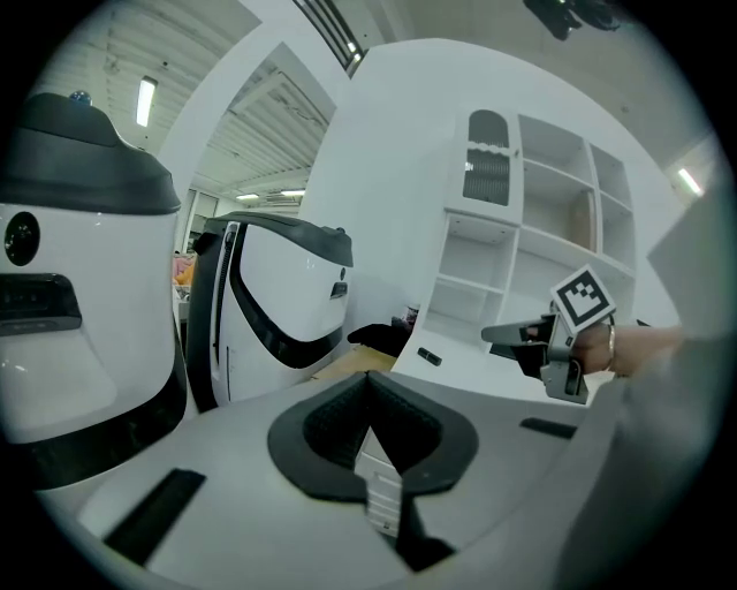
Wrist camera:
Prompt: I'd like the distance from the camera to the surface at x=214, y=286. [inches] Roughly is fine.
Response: 20

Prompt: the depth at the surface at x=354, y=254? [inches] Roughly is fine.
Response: 41

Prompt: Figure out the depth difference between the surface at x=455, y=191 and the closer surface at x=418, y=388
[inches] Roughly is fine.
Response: 19

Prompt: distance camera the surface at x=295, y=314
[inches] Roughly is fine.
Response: 21

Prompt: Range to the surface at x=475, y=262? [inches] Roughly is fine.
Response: 30

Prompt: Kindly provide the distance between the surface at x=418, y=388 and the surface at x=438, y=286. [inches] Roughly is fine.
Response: 33

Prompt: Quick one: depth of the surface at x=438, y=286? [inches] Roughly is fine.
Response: 33

